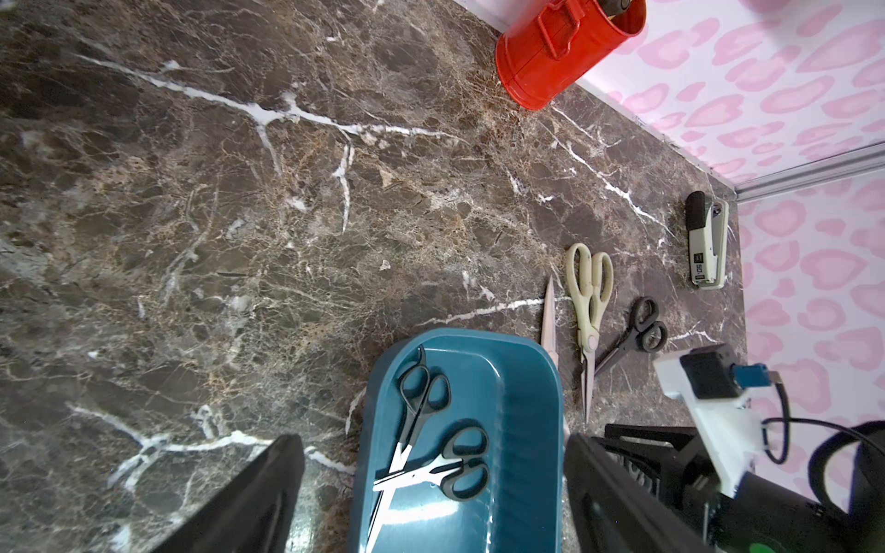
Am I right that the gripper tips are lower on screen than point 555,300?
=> Yes.
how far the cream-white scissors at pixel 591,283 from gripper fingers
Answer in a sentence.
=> The gap from the gripper tips to the cream-white scissors at pixel 591,283 is around 35.1 cm.
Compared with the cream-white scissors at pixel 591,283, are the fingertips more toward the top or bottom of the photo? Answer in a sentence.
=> The fingertips are closer to the bottom edge than the cream-white scissors at pixel 591,283.
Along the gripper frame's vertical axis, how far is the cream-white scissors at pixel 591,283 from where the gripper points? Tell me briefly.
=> Move the gripper 9.3 cm down.
